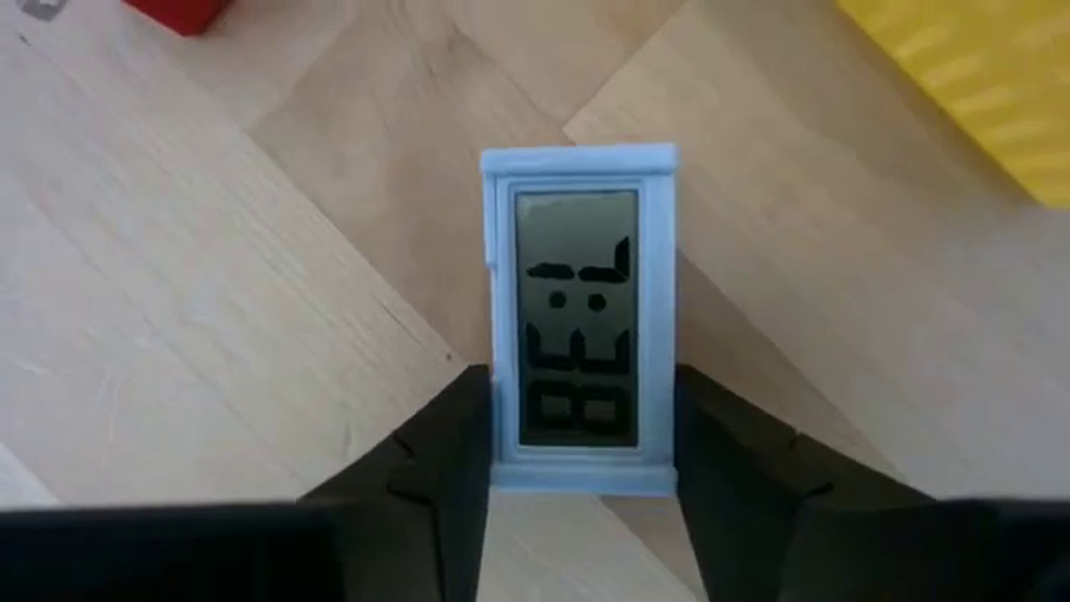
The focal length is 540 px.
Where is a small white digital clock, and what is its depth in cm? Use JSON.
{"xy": [577, 199], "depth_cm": 8.8}
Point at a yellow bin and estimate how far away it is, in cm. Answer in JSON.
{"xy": [982, 49], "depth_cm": 8.3}
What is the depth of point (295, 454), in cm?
11.2
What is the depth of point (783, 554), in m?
0.062
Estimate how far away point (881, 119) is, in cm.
9.7
